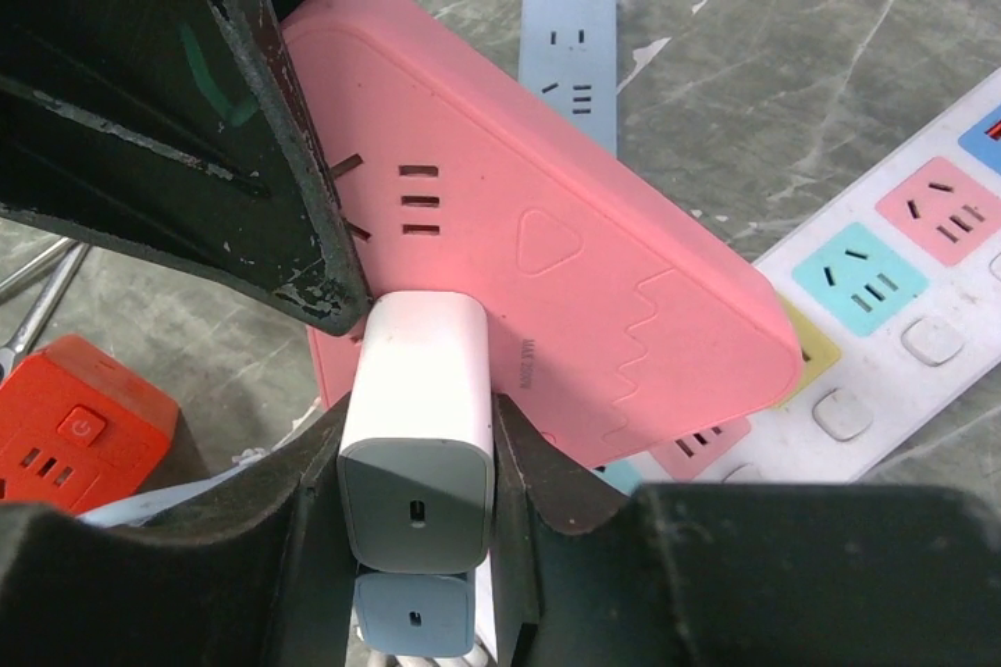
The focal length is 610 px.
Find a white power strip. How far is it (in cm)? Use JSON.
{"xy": [902, 270], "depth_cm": 21.6}
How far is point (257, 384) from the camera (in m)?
0.281
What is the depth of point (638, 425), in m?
0.151
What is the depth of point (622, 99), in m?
0.294
